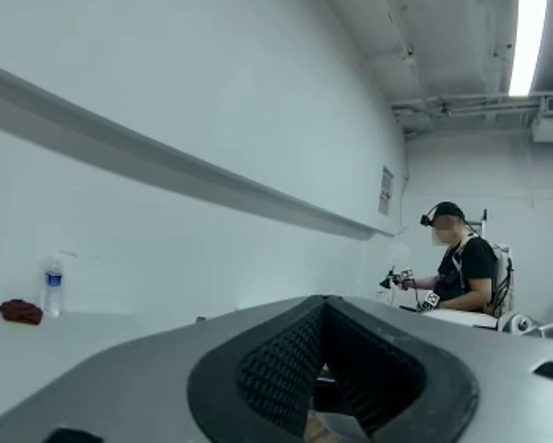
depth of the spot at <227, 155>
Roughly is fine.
0.9 m
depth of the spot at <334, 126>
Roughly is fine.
1.4 m
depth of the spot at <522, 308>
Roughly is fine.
1.7 m
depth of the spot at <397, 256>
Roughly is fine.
2.6 m
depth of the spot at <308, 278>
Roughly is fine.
1.6 m
